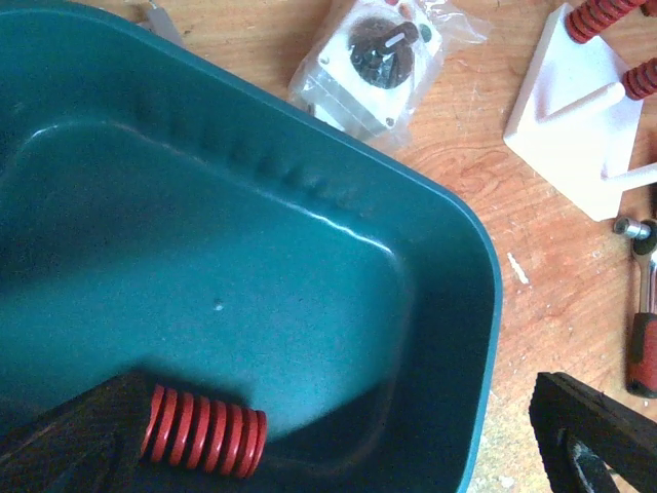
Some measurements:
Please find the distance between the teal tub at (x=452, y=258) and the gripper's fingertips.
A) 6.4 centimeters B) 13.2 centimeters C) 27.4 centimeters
B

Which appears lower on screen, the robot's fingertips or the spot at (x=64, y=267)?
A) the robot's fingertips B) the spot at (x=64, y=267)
A

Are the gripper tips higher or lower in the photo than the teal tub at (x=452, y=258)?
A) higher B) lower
B

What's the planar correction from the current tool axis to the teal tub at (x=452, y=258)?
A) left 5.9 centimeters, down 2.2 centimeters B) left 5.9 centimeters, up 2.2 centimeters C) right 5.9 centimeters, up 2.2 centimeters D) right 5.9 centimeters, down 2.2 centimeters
D

